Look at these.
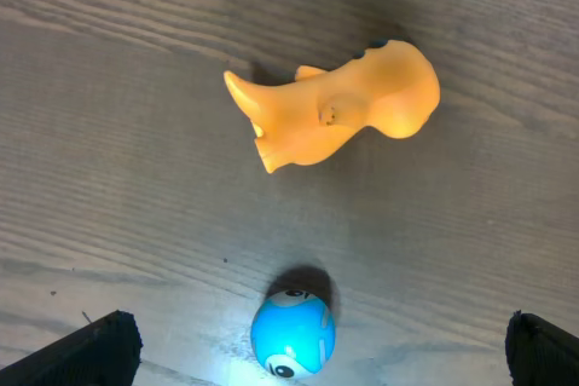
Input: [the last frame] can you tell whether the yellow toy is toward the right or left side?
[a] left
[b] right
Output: b
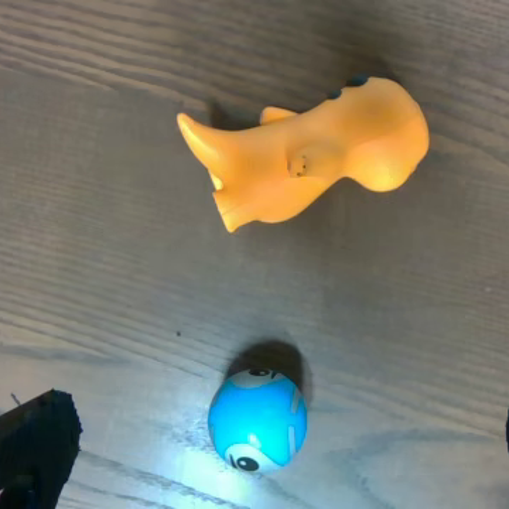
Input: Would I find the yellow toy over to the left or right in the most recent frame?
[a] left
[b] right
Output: b
